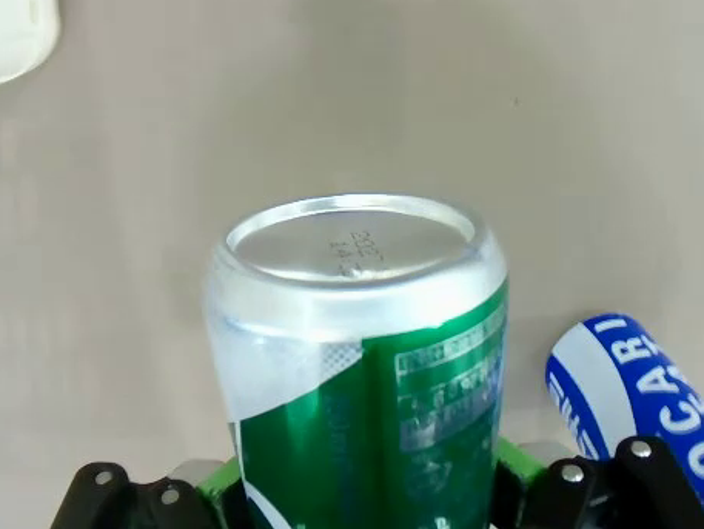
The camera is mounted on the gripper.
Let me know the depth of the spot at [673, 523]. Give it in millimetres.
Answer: 82
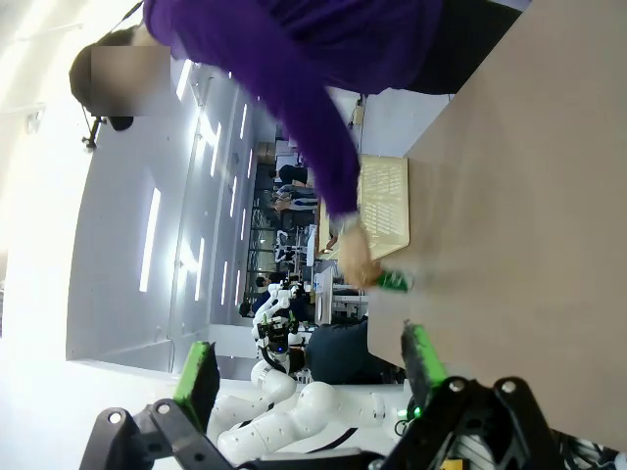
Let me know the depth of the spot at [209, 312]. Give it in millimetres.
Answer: 4966
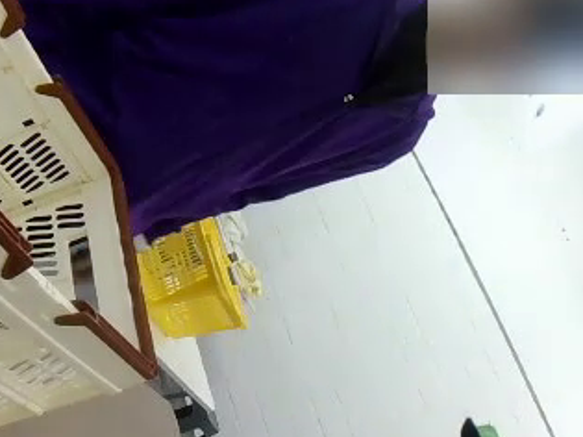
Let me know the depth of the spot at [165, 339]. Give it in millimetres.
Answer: 1608
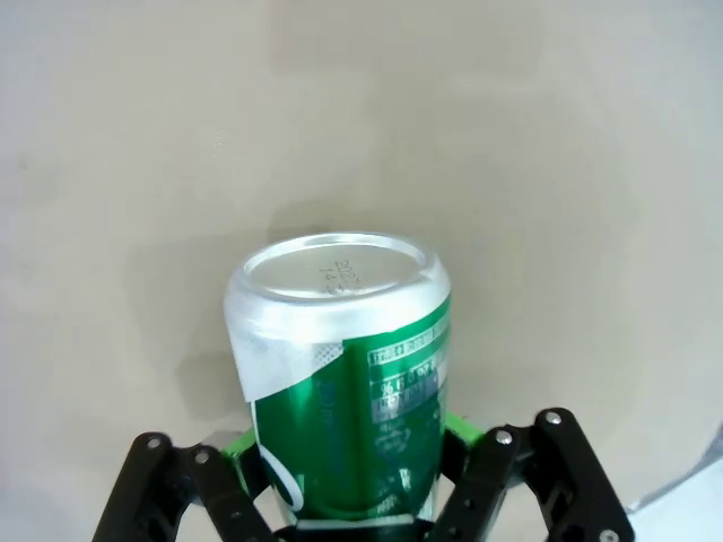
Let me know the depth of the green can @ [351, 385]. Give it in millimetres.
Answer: 90
